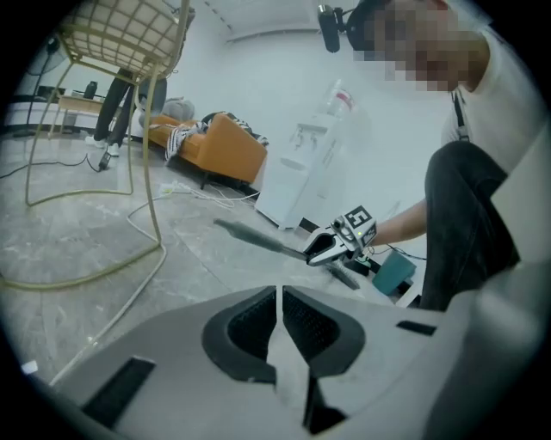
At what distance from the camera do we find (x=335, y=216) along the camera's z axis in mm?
1128

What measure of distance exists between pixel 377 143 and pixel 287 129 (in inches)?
35.23

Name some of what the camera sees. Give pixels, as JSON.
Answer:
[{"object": "white water dispenser", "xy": [297, 177]}]

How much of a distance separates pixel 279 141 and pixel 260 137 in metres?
0.21

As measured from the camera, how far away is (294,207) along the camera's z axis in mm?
877

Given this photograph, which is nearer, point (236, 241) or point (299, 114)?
point (236, 241)

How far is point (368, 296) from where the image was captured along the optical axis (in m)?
0.58

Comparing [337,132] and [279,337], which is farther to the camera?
[337,132]

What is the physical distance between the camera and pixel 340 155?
1046 mm

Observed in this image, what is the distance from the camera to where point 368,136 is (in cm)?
91.9

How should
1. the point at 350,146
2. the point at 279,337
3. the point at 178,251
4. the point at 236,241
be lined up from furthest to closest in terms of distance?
the point at 350,146 → the point at 236,241 → the point at 178,251 → the point at 279,337

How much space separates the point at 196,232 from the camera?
438mm

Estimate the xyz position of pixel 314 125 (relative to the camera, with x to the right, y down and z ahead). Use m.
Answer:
(0.264, -0.656, 0.757)

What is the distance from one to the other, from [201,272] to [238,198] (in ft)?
2.93

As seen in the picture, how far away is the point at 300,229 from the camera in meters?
1.19

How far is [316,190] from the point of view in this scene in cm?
99.4

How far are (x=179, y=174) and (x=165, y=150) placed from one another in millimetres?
460

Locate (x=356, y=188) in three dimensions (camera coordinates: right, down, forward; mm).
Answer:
(715, -280, 1029)
